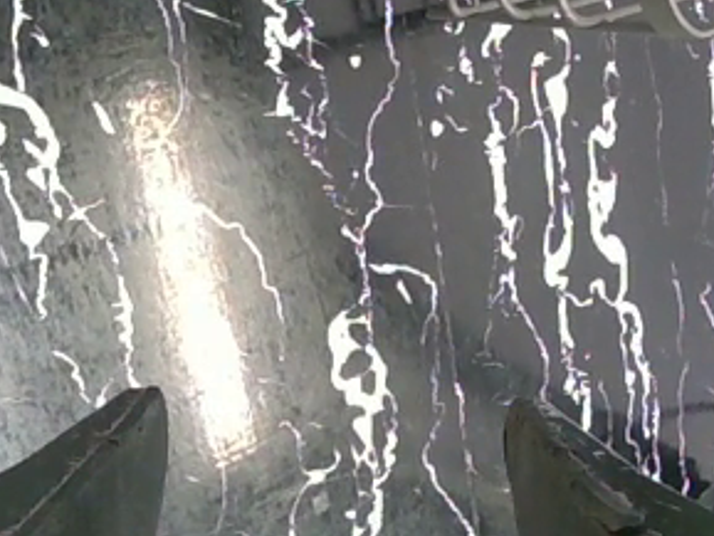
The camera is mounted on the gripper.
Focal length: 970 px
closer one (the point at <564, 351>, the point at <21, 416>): the point at <21, 416>
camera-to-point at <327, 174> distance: 342 millimetres
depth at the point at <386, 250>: 365 millimetres
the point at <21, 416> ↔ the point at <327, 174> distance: 134 millimetres
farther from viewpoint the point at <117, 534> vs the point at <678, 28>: the point at <678, 28>
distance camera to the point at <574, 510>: 110 millimetres
